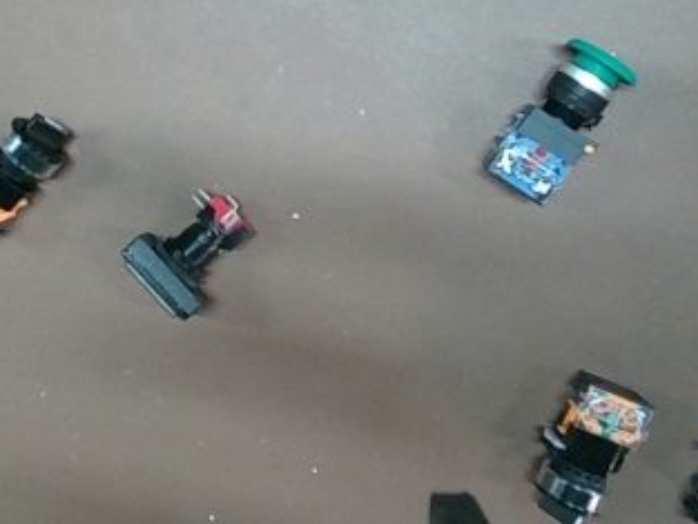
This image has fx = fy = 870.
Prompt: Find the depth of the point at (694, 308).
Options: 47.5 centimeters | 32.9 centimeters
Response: 47.5 centimeters

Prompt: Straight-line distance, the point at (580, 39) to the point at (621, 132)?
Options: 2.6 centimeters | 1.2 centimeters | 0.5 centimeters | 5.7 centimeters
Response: 5.7 centimeters

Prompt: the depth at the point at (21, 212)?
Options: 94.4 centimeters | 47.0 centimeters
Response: 47.0 centimeters

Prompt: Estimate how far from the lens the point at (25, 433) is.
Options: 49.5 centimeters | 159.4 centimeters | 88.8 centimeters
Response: 49.5 centimeters

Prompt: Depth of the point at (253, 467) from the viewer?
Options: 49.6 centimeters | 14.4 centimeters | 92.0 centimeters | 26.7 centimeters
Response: 49.6 centimeters

